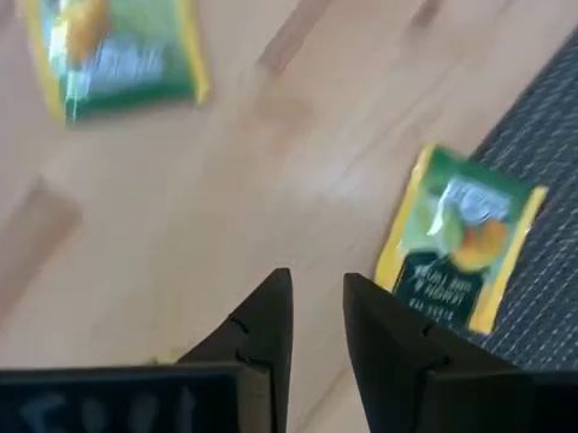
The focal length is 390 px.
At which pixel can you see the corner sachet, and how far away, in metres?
[459,235], 0.190 metres

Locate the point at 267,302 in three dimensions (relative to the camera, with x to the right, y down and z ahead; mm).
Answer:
(-5, 19, 84)

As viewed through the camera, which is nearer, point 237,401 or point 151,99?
point 237,401

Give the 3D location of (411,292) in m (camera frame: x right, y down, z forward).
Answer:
(0.060, 0.038, 0.191)

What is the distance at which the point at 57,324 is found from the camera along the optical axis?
174 millimetres

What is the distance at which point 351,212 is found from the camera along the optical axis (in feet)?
0.60

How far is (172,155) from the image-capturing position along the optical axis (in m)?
0.17

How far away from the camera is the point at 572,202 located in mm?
195

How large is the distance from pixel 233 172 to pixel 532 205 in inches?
5.81

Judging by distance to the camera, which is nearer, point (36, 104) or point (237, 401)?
point (237, 401)

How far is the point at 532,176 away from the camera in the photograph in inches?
7.51

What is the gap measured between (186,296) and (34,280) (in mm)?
67

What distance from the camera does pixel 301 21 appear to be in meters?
0.17

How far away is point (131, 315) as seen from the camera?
0.583 ft

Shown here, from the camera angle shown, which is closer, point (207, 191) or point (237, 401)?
point (237, 401)

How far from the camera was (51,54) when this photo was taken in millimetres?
159

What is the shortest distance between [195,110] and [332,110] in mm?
61

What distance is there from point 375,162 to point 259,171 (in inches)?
2.12
